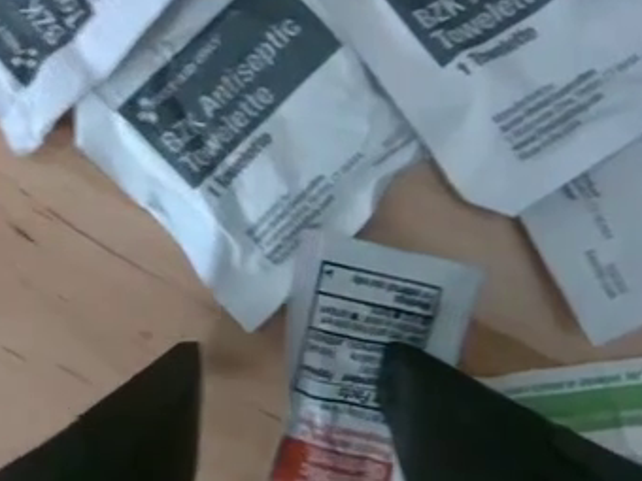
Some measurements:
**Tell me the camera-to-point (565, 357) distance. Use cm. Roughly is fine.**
Around 9 cm.

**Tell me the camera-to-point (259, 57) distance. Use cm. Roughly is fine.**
Around 8 cm.

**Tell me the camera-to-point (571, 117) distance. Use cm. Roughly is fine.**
Around 8 cm.

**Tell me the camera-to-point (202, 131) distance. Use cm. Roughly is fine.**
Around 8 cm.

